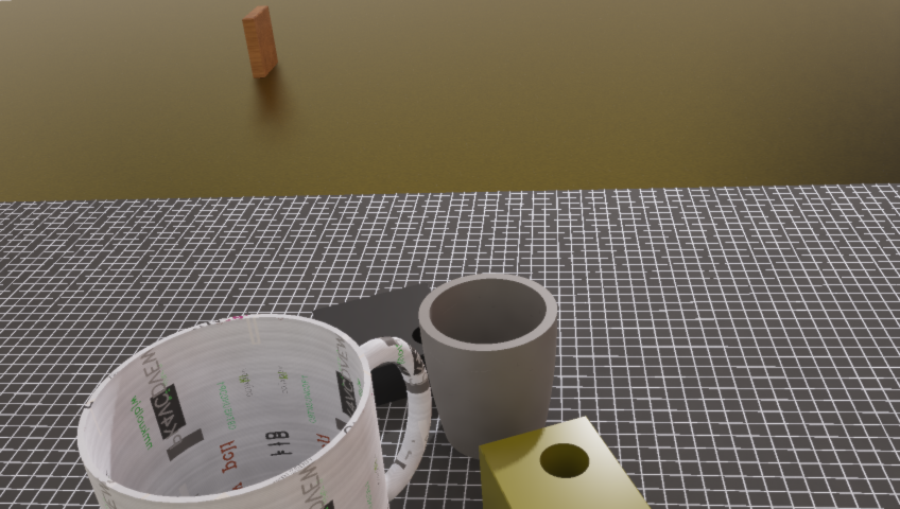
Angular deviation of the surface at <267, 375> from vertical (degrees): 0
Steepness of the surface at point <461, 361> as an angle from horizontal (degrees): 89
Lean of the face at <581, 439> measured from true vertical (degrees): 90
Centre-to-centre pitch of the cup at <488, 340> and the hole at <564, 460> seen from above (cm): 7.4
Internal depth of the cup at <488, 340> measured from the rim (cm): 6.6
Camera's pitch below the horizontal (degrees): 30
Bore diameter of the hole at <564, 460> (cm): 2.1
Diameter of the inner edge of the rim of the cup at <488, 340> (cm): 5.5
